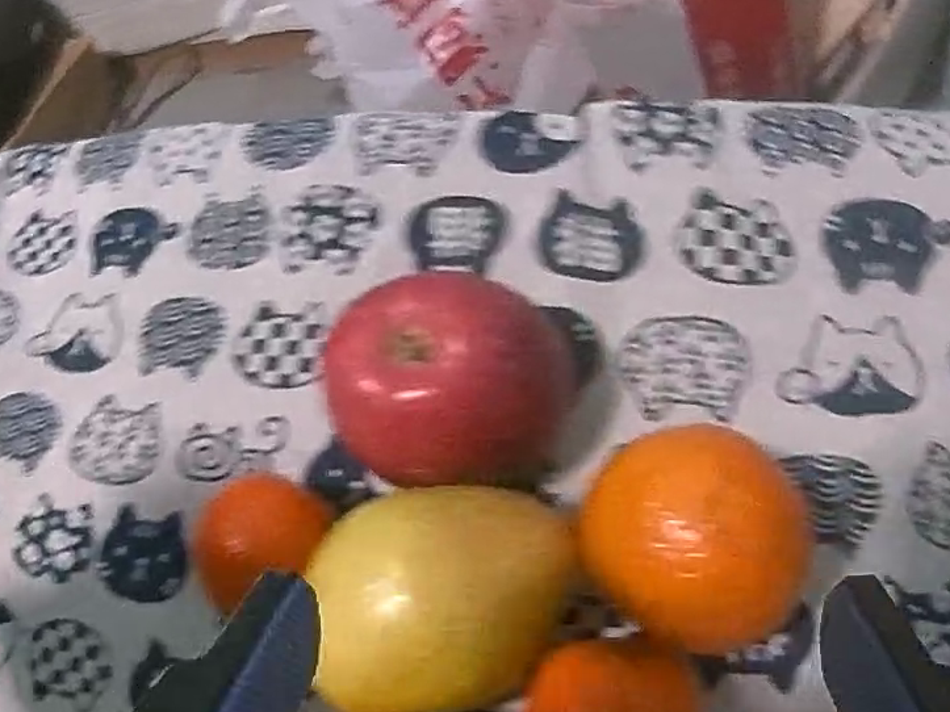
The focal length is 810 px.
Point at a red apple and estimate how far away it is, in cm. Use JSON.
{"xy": [443, 368], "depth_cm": 21.7}
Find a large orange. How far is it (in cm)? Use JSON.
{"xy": [691, 523], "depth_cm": 18.9}
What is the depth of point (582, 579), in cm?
21.2
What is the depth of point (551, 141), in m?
0.29
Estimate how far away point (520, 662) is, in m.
0.20
